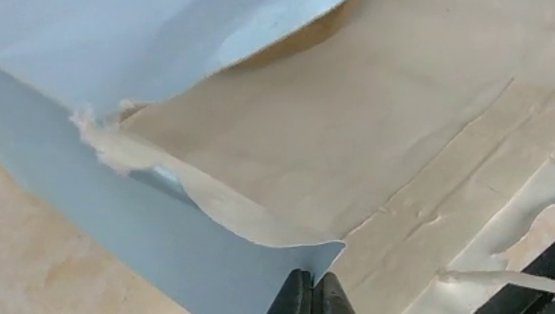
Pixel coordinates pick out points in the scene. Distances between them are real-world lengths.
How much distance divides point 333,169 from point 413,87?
0.059 m

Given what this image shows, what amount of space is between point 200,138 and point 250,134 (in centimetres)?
2.7

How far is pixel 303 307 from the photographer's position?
115 millimetres

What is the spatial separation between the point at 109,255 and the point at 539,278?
1.060 ft

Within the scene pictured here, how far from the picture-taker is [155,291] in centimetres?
34.3

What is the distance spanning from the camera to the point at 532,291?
1.455 ft

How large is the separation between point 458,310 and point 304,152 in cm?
21.3

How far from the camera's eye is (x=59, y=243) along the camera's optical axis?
33.3cm

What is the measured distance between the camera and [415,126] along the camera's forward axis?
10.33 inches

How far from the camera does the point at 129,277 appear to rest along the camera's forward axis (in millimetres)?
341

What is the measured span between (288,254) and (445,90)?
16.2cm

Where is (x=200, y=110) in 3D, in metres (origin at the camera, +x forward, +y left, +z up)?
(0.311, 0.039, 0.024)

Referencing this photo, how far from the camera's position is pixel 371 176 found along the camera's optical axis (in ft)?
0.819

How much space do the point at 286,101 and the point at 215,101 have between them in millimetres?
40

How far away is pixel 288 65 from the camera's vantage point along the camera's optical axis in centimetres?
31.4

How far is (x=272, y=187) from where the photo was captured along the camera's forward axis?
263 mm

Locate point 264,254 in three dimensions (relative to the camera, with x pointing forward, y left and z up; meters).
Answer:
(0.143, 0.003, -0.024)

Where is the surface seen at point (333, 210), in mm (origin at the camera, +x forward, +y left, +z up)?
(241, -24, -22)
